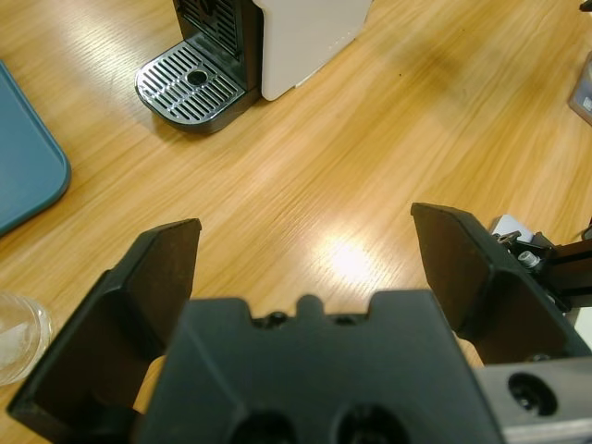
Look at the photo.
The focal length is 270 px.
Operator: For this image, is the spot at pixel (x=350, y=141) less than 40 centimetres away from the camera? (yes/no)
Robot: Yes.
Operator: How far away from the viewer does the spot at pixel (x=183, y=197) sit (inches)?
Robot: Its depth is about 9.9 inches.
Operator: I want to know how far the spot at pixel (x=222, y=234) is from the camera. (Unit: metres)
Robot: Its depth is about 0.248 metres.
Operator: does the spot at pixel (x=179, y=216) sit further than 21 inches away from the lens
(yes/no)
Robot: No.
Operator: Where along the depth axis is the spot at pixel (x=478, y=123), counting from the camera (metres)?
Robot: Around 0.349 metres.
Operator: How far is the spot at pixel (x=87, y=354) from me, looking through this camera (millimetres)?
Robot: Approximately 64 millimetres.
